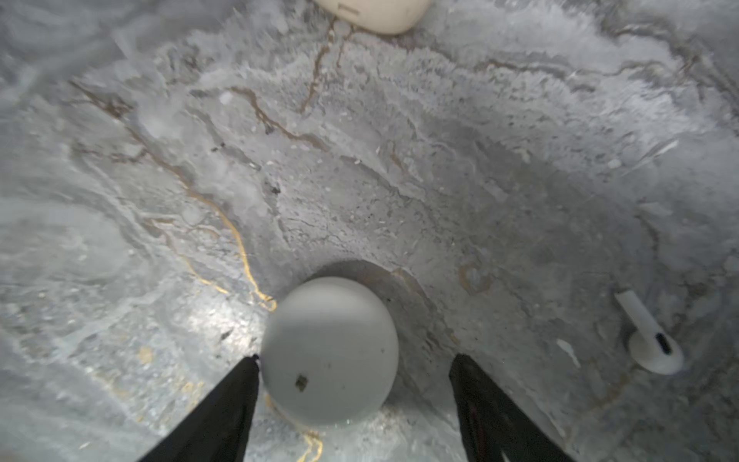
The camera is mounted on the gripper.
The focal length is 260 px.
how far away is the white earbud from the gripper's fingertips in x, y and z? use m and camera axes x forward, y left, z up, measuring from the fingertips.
(0.006, -0.115, 0.008)
